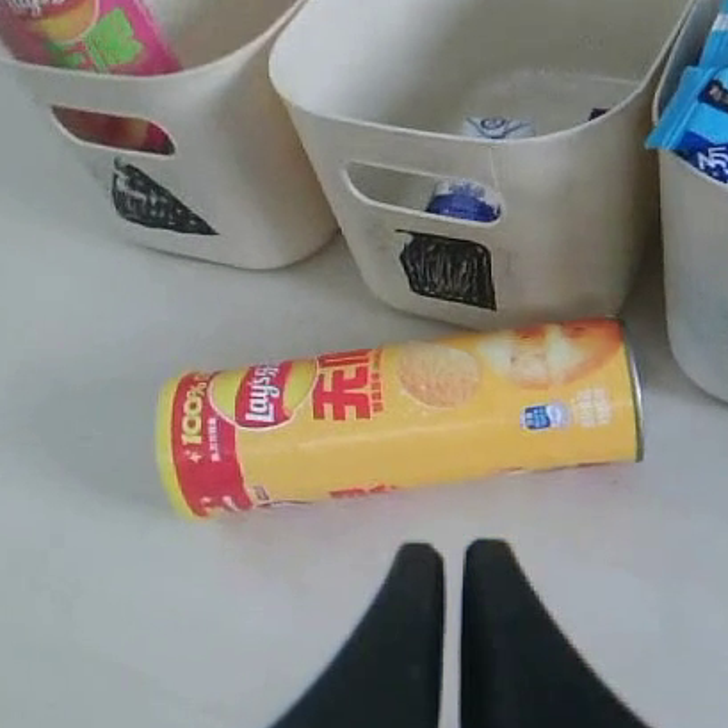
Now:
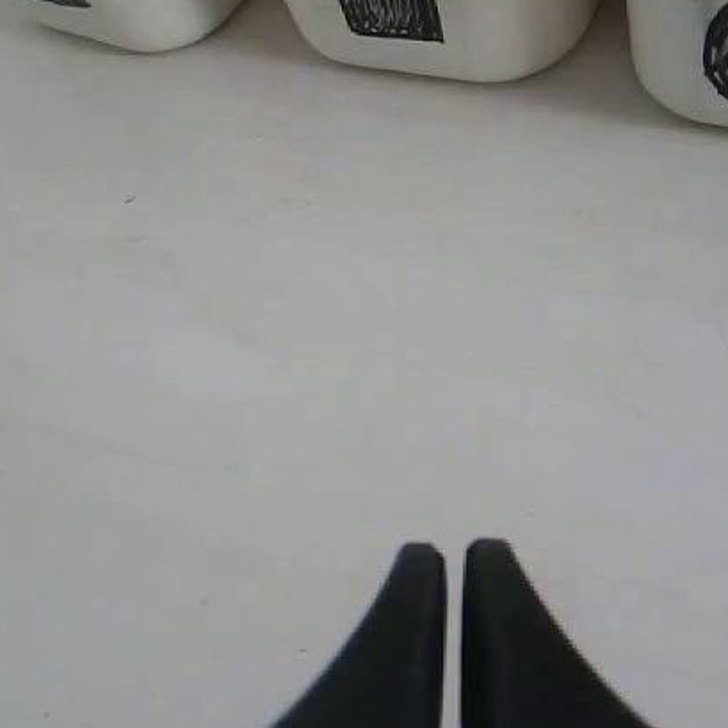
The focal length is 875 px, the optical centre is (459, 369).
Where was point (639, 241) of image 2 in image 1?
[674, 517]
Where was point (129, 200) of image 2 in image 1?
hidden
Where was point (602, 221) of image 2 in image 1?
[638, 492]
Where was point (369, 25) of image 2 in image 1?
[429, 289]
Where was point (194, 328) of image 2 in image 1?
[249, 567]
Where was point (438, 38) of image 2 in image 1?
[491, 307]
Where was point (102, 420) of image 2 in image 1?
[155, 659]
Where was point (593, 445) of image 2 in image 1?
out of view
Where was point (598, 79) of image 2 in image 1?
[636, 347]
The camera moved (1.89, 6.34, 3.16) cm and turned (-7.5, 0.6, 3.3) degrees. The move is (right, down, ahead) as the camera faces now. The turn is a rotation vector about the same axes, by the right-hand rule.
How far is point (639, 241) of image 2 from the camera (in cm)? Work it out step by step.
In image 1: (674, 517)
Lens distortion: small
With the camera's turn undone = (674, 517) rotated by (7.5, -0.6, -3.3) degrees = (666, 389)
Shift in y = 389 − 241 = 148 px
Pixels from centre = 389 − 369 = 20 px
Depth = (focal length × move down − pixels from centre × move ahead) / shift = (875 × 6.34 − 20 × 3.16) / 148 = (5547.5 − 63.2) / 148 = 5484.3 / 148 = 37.1 cm
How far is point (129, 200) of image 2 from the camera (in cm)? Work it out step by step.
In image 1: hidden, so can't triangulate
Depth ≈ 44.4 cm
